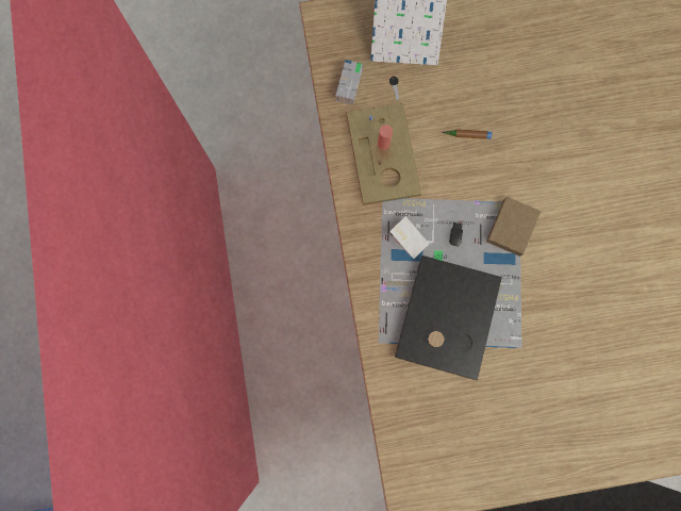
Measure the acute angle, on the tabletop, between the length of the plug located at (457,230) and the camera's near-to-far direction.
About 10°.
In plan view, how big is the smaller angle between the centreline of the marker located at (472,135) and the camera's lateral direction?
About 4°.
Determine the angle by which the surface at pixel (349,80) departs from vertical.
About 90°.
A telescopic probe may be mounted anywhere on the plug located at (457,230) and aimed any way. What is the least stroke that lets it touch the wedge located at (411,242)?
About 0.04 m.
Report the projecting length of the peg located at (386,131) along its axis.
About 0.06 m.
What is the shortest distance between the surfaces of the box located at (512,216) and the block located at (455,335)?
About 0.05 m.
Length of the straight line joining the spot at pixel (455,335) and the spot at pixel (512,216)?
About 0.24 m.
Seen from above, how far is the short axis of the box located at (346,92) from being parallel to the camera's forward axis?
About 76°.
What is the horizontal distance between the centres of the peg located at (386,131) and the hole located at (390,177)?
About 0.07 m.
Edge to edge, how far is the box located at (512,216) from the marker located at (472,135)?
About 0.12 m.
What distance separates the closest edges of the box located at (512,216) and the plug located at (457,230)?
About 0.05 m.
